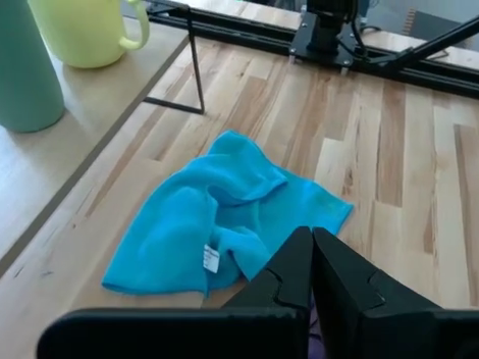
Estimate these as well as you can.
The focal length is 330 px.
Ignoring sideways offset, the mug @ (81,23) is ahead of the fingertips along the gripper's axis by 25.9 cm.
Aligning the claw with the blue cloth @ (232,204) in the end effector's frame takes 7.8 cm left and 11.1 cm down.
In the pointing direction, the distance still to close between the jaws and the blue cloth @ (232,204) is 29.3 cm.
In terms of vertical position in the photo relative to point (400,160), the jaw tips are further down.
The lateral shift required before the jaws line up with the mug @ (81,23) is 21.2 cm left.
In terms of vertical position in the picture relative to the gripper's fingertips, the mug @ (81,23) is further up.
